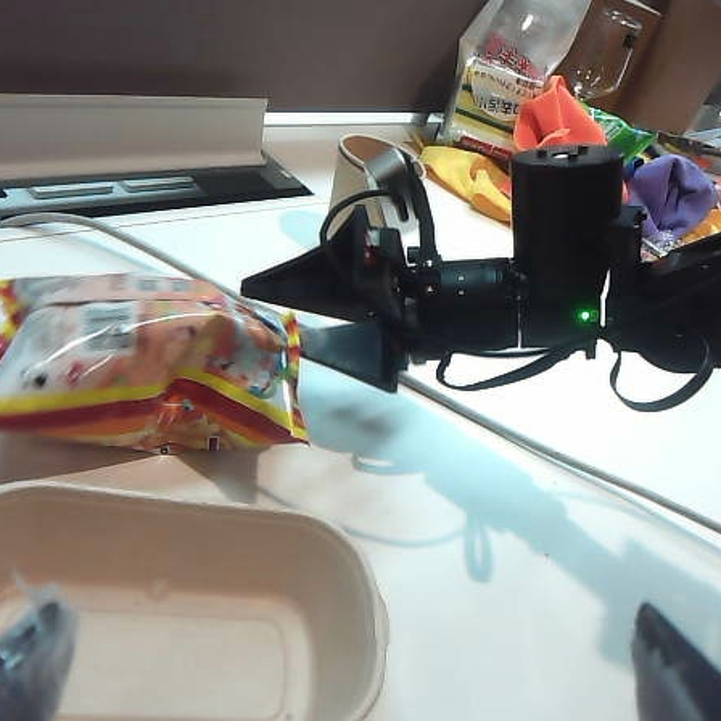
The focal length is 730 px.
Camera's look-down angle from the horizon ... 37°
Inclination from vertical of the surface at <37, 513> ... 22°
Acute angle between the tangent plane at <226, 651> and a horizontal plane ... 1°
